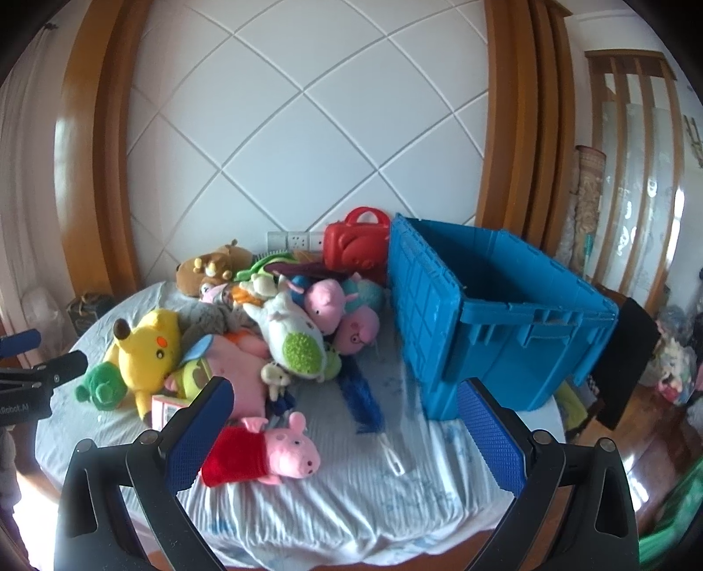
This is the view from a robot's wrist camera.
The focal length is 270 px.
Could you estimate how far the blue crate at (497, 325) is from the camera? approximately 34.6 cm
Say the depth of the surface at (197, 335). approximately 52.7 cm
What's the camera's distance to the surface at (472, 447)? approximately 43.0 cm
